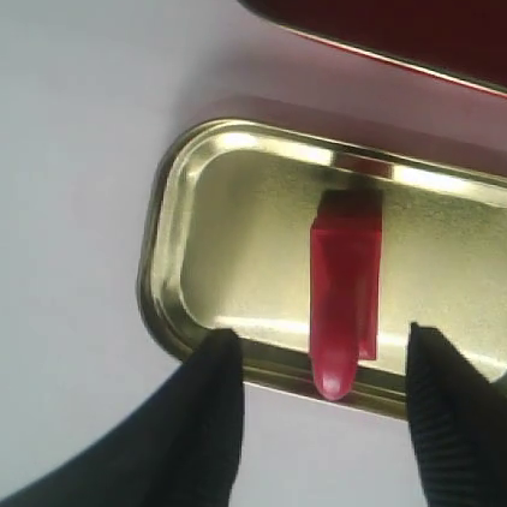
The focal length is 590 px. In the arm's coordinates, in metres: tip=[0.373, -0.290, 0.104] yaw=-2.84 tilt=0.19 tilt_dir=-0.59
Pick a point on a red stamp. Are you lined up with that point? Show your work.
Red stamp: at (347, 268)
Where the gripper would land: (340, 294)
Gap right in the picture ≈ 0.002 m
Gap up in the picture ≈ 0.006 m
Picture right, in the arm's axes = (cos(yaw), sin(yaw)) = (cos(-2.84), sin(-2.84)) = (-0.955, -0.297)
Picture up, in the arm's axes = (-sin(yaw), cos(yaw)) = (0.297, -0.955)
Move = gap right × picture right + gap up × picture up = 0.002 × (-0.955, -0.297) + 0.006 × (0.297, -0.955) = (0.000, -0.006) m
Goal = tip + move = (0.373, -0.290) + (0.000, -0.006) = (0.373, -0.296) m
Distance to move = √(0.000² + (-0.006)²) = 0.006 m
Lined up (within 0.02 m)? 0.006 < 0.02, so yes
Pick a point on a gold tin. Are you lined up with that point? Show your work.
Gold tin: at (159, 255)
Where the gripper would land: (340, 294)
Gap right in the picture ≈ -0.061 m
Gap up in the picture ≈ 0.002 m
Picture right, in the arm's axes = (cos(yaw), sin(yaw)) = (cos(-2.84), sin(-2.84)) = (-0.955, -0.297)
Picture up, in the arm's axes = (-sin(yaw), cos(yaw)) = (0.297, -0.955)
Move = gap right × picture right + gap up × picture up = -0.061 × (-0.955, -0.297) + 0.002 × (0.297, -0.955) = (0.059, 0.016) m
Goal = tip + move = (0.373, -0.290) + (0.059, 0.016) = (0.432, -0.274) m
Distance to move = √(0.059² + 0.016²) = 0.061 m
Lined up (within 0.02 m)? 0.061 ≥ 0.02, so no
